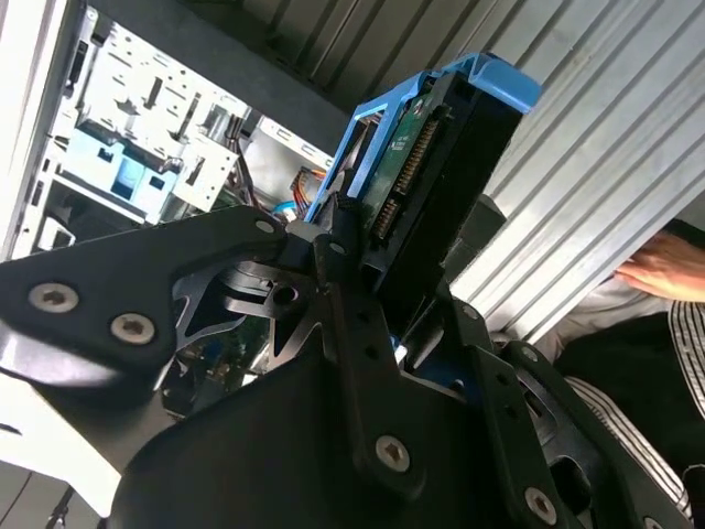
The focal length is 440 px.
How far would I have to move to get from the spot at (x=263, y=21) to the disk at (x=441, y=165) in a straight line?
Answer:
approximately 418mm
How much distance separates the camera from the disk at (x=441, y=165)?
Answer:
approximately 110mm
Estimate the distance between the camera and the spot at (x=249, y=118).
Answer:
approximately 332mm
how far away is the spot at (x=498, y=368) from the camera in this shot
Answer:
approximately 96mm
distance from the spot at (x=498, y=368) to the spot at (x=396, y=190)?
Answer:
approximately 56mm
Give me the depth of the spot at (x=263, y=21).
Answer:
approximately 445mm
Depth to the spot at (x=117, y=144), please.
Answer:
approximately 338mm
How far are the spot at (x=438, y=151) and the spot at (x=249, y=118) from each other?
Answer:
approximately 255mm
